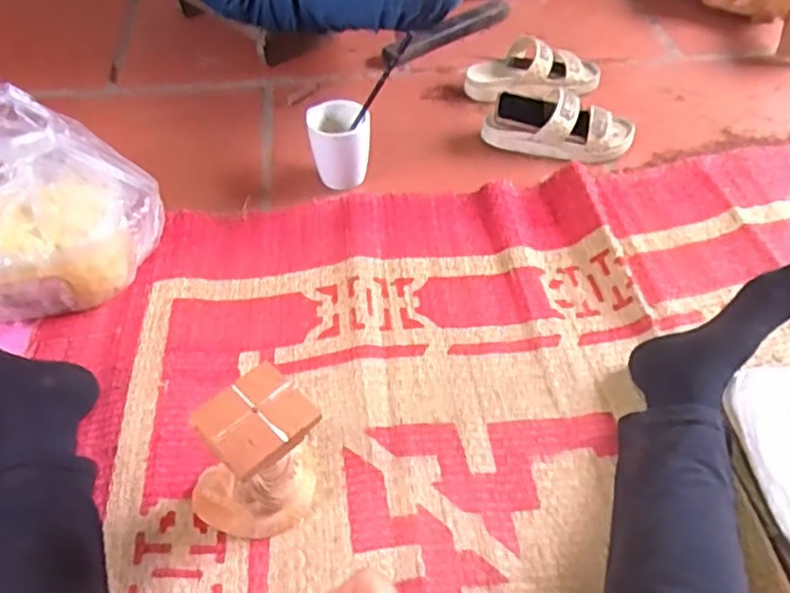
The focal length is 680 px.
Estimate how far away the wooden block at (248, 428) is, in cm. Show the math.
Opposite edges: (213, 453), (298, 389)
Physical size ≈ 8.4 cm
Size in pixels = √((298 - 213)² + (453 - 389)²) = 106 px
Distance from the camera = focal length · physical size / size in pixels = 680 · 8.4 / 106 = 53.9 cm
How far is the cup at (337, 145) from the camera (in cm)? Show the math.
Opposite edges: (337, 99), (337, 191)
Physical size ≈ 13.0 cm
Size in pixels = 191 - 99 = 92 px
Distance from the camera = focal length · physical size / size in pixels = 680 · 13.0 / 92 = 96.1 cm
